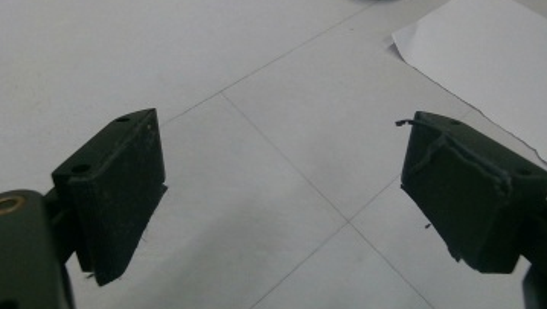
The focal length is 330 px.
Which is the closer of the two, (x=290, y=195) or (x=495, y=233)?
(x=495, y=233)

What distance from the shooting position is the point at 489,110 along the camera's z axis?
0.18m

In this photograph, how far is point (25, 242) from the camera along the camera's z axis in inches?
2.26

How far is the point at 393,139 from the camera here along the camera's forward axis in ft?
0.55

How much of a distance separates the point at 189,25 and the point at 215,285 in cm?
15.3

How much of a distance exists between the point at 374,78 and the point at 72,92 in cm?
16.2

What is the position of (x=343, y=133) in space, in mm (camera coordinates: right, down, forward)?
(35, -11, 167)

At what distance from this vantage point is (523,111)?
18.1 centimetres

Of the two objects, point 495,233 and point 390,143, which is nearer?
point 495,233

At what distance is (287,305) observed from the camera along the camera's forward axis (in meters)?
0.12

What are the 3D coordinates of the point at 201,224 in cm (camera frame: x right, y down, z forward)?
(-3.0, 2.9, 13.7)

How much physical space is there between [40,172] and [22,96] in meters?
0.05

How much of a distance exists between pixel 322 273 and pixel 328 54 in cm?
12.5

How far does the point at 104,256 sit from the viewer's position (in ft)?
0.24

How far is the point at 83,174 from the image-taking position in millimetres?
69

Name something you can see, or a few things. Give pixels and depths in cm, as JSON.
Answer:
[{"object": "white paper sheet", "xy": [502, 54], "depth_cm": 20.4}]

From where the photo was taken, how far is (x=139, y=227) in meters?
0.09

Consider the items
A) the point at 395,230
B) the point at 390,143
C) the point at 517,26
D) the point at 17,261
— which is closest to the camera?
the point at 17,261
